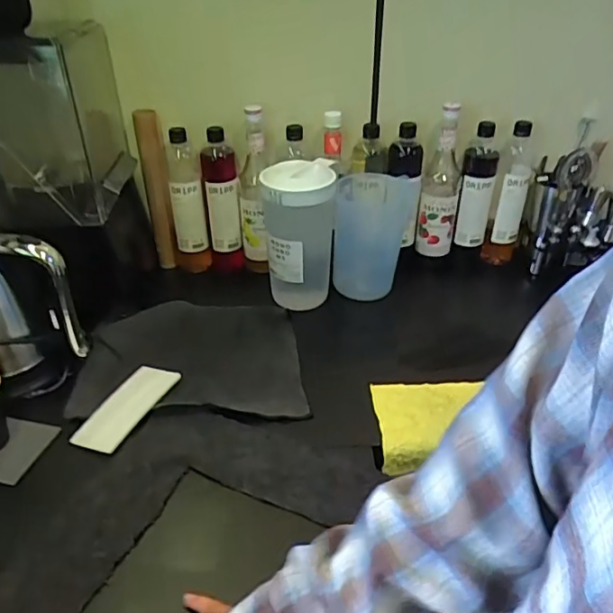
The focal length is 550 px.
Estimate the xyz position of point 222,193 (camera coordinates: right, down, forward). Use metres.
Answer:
(-0.150, -0.201, 0.984)

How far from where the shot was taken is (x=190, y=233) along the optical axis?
1027mm

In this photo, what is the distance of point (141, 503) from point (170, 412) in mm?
136

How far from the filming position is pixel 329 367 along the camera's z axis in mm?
846

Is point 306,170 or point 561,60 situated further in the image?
point 561,60

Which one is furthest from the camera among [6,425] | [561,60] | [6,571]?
[561,60]

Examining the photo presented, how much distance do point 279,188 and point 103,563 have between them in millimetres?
544

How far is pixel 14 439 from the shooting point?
74.2 cm

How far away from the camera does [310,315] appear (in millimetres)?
985

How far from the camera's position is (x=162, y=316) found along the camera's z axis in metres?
0.914

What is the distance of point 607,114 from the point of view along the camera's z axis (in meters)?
1.021

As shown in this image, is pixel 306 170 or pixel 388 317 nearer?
pixel 306 170

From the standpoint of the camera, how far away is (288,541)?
0.628 meters

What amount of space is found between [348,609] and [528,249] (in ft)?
2.966

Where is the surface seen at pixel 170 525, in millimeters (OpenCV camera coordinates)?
(-155, 250, 634)

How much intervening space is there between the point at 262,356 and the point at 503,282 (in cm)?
57.3

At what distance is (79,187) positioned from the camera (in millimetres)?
816

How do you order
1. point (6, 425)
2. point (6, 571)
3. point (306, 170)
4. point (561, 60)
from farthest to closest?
1. point (561, 60)
2. point (306, 170)
3. point (6, 425)
4. point (6, 571)

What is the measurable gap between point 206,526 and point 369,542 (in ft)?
0.835

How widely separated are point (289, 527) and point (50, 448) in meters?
0.331

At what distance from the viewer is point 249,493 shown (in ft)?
2.213

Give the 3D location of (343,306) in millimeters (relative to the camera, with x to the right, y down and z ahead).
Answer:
(68, -1, 1010)

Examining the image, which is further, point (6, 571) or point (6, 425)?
point (6, 425)
